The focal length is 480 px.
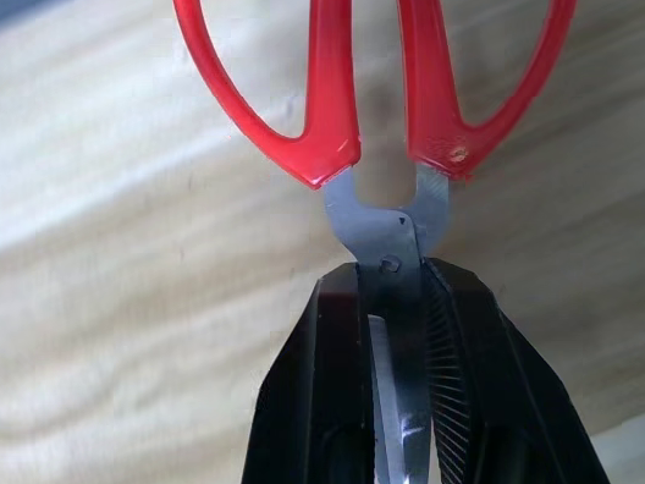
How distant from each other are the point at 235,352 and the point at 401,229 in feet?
0.295

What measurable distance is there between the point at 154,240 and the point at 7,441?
8.7 centimetres

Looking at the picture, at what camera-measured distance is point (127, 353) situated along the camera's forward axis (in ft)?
0.564

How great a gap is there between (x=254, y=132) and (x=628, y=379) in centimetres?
12.4

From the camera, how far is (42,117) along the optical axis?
0.647 feet

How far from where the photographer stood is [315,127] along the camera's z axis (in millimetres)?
95

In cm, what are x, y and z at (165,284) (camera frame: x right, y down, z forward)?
(-5.6, 1.5, 17.4)

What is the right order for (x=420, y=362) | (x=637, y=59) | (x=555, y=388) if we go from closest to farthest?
(x=555, y=388), (x=420, y=362), (x=637, y=59)

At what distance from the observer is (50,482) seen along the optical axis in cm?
16.8

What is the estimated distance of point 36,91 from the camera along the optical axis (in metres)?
0.202

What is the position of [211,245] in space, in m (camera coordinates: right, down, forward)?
(-0.039, 0.001, 0.173)

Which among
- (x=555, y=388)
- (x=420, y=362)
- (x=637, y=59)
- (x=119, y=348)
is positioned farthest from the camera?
(x=119, y=348)

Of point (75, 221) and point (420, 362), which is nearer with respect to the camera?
point (420, 362)

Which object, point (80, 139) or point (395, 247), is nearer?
point (395, 247)

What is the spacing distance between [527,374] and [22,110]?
8.45 inches

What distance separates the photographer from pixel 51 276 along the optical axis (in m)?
0.181

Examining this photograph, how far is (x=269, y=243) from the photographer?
0.547 ft

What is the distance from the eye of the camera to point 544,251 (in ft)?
0.474

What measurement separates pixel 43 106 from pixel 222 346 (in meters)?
0.125

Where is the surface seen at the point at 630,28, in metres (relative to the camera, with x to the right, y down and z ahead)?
(0.096, -0.066, 0.142)

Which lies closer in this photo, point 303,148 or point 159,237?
point 303,148

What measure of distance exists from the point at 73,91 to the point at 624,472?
233 millimetres

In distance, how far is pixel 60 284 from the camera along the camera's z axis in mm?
180
